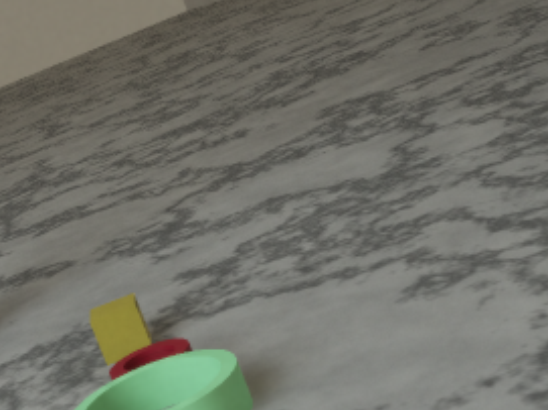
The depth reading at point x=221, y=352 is sixty-seven centimetres.
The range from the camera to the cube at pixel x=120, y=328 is eighty-one centimetres.
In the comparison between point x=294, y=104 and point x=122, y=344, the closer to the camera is point x=122, y=344.
